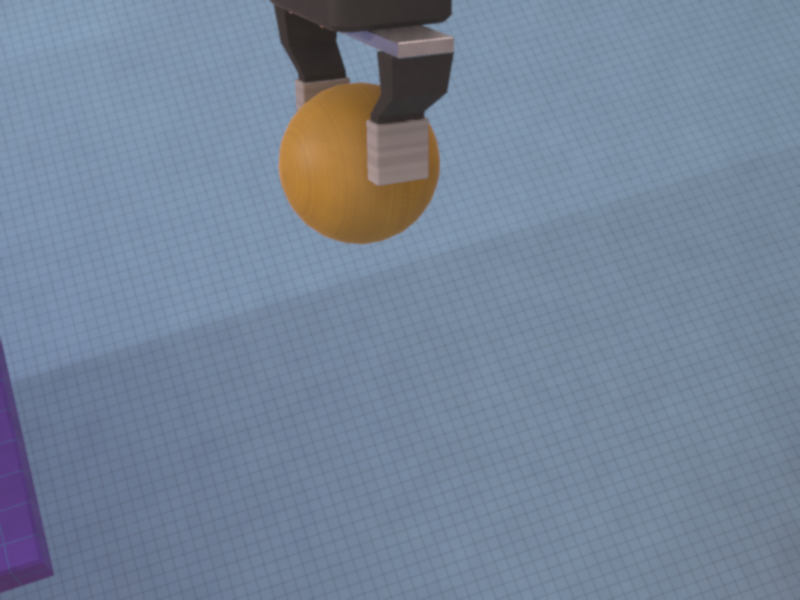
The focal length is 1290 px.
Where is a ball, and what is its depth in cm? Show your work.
Pixel: (341, 170)
Endpoints: (293, 117), (421, 214)
Span in pixels = sqrt((421 - 293)^2 + (214 - 117)^2) = 161 px
Actual span: about 6.8 cm
Distance = focal length * actual span / span in pixels = 1290 * 6.8 / 161 = 54.5 cm
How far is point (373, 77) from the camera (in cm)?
166.7
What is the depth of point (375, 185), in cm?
52.7
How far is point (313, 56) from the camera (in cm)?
58.0
